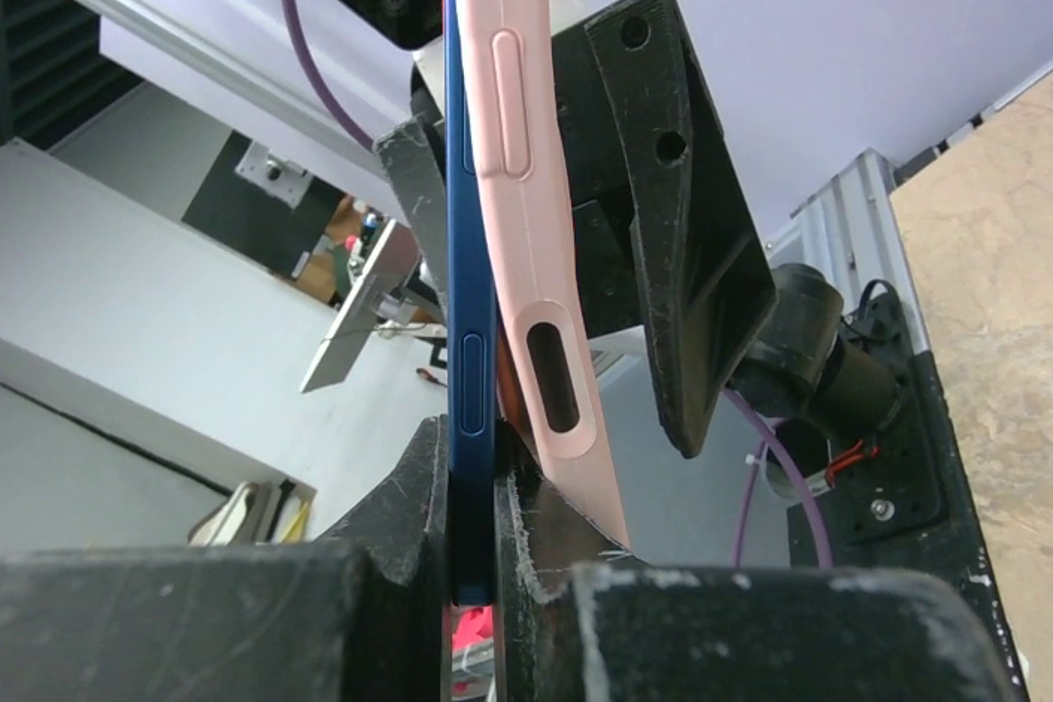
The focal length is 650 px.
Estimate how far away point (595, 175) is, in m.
0.207
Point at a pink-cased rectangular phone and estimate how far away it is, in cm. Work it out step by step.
Pixel: (506, 32)
Opposite edges: (494, 273), (573, 261)
Apparent size = √((573 - 494)² + (273 - 261)²) = 80 px
True size ≈ 1.2 cm
Depth = focal length · true size / apparent size = 650 · 1.2 / 80 = 9.8 cm
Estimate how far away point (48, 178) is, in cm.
271.4
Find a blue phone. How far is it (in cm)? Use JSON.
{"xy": [470, 277], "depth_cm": 10.1}
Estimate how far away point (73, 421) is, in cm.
256.6
